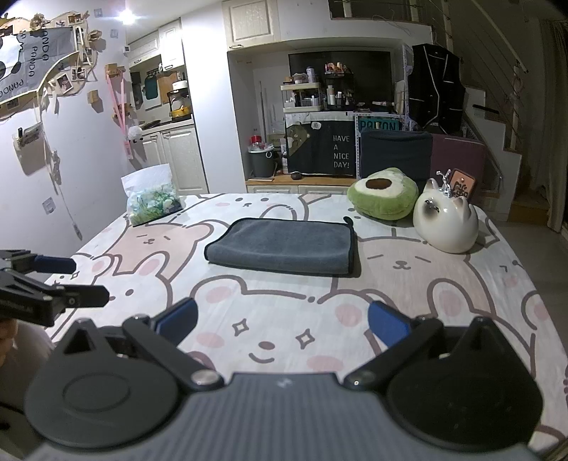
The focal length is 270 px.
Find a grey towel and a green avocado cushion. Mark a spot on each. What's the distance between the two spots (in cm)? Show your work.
Grey towel: pixel (275, 245), depth ~ 55.9 cm
Green avocado cushion: pixel (387, 195), depth ~ 57.0 cm
Gap across the image ~ 28.0 cm
Depth gap = 57.0 - 55.9 = 1.1 cm
Straight-line distance = sqrt(gap across the image**2 + depth gap**2) = sqrt(28.0**2 + 1.1**2) = 28.0 cm
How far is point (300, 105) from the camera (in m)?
2.073
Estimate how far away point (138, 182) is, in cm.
74.2
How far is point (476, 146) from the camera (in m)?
1.501
